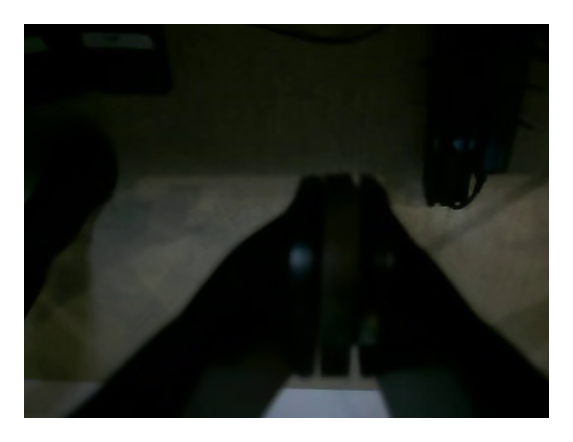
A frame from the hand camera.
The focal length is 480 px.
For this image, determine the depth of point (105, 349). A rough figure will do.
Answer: 1076 mm
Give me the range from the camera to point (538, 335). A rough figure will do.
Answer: 900 mm
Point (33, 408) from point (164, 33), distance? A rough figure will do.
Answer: 958 mm
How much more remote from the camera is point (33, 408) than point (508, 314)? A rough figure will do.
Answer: 278 mm
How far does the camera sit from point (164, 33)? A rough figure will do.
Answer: 634 mm
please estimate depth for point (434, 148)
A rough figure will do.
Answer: 627 mm
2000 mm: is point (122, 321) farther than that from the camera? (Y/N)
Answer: N
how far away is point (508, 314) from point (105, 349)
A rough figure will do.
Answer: 853 mm
